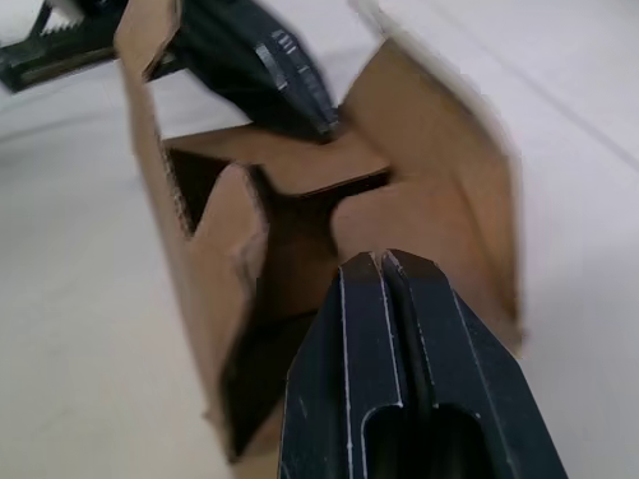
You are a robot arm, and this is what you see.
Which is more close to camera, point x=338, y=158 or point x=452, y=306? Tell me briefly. Looking at point x=338, y=158 and point x=452, y=306, the camera sits closer to point x=452, y=306.
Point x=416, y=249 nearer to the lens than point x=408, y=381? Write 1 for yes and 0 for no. 0
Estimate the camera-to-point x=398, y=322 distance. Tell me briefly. The depth of point x=398, y=322 is 7.1 cm.
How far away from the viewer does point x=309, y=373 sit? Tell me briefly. Along the camera's viewing axis, point x=309, y=373 is 6.4 cm out.
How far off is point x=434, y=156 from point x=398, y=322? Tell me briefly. The distance of point x=398, y=322 from point x=434, y=156 is about 7.0 cm.
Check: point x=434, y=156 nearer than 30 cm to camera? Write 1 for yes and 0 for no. 1
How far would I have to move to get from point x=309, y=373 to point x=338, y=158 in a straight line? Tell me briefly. As the crow flies, point x=309, y=373 to point x=338, y=158 is 9.0 cm.
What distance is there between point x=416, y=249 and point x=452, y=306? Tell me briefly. The estimated distance from point x=452, y=306 to point x=416, y=249 is 5.2 cm.
